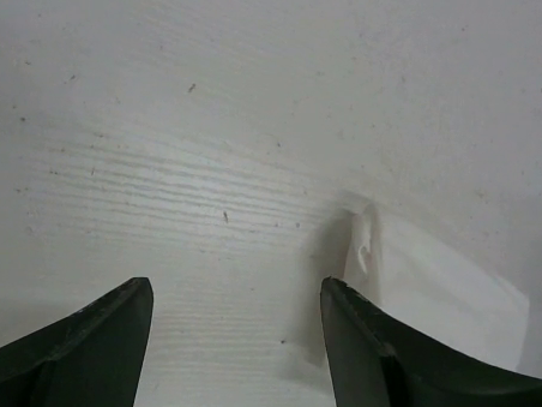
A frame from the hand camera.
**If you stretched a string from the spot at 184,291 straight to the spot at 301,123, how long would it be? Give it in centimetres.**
roughly 11.4 centimetres

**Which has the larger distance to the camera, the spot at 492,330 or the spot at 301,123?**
the spot at 492,330

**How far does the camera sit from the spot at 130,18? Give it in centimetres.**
roughly 21.9 centimetres

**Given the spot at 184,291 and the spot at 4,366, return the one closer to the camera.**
the spot at 4,366

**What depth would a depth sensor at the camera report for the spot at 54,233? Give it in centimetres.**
roughly 19.2 centimetres

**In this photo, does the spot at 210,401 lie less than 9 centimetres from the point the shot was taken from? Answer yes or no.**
no

